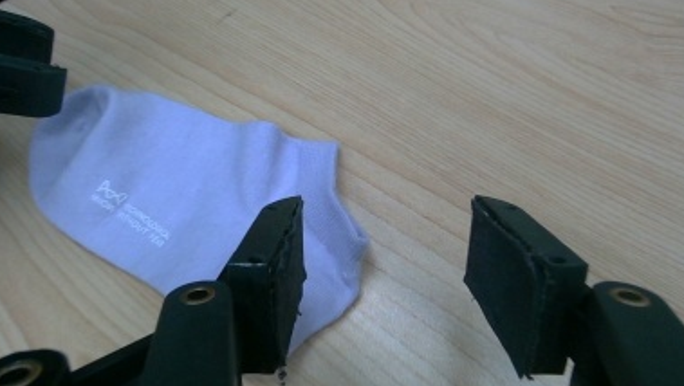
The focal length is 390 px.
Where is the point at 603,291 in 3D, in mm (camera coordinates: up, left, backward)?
(-17, -45, -66)

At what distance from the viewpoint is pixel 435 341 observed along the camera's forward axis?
0.419 ft

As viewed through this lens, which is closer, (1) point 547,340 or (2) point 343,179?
(1) point 547,340

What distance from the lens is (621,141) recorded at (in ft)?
0.516

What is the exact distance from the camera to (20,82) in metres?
0.164

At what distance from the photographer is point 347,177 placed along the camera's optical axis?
168 millimetres

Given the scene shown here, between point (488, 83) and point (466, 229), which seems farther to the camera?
point (488, 83)

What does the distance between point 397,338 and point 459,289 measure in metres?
0.027

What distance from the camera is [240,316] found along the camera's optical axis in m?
0.072

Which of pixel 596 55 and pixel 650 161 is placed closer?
pixel 650 161

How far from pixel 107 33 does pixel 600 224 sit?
290mm

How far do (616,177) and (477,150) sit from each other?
5.3 centimetres

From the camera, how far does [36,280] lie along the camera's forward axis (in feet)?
0.535

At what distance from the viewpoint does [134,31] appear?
24.9cm

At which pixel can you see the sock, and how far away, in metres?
(177, 192), 0.173 metres

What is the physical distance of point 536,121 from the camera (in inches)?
6.64

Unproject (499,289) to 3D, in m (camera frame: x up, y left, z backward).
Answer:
(-0.021, -0.035, -0.085)

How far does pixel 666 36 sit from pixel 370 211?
0.551 ft
